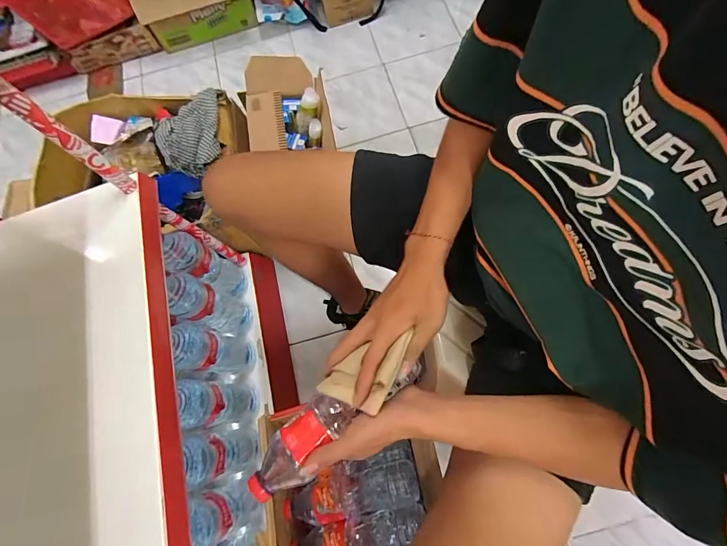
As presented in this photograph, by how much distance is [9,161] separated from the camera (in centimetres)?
147.9

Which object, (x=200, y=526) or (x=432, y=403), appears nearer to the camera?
(x=432, y=403)

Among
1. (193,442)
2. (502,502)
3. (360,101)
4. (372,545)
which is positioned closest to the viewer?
(502,502)

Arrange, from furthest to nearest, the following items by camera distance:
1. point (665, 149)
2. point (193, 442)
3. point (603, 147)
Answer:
point (193, 442), point (603, 147), point (665, 149)

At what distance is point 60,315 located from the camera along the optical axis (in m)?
0.699

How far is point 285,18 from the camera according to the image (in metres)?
1.458

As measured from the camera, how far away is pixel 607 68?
0.793ft

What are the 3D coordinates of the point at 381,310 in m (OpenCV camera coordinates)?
(0.020, 0.042, 0.415)

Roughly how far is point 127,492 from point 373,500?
0.404 meters

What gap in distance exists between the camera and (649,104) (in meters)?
0.213

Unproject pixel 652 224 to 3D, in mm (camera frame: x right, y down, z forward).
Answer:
(197, -33, 257)

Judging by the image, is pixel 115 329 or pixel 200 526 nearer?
pixel 200 526

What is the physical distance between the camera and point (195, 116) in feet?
3.152

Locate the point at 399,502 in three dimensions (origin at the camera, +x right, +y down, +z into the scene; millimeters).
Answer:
(56, 363, 594)

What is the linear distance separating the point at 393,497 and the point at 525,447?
32.5cm

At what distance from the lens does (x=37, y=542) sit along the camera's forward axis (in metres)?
0.532

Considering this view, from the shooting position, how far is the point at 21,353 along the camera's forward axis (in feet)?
2.156

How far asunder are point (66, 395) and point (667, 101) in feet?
2.919

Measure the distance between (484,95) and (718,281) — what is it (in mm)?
230

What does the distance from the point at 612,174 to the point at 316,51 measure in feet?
4.669

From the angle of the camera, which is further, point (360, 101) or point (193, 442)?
point (360, 101)

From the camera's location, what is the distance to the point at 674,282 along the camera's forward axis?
0.260 metres

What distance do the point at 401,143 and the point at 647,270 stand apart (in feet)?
3.527
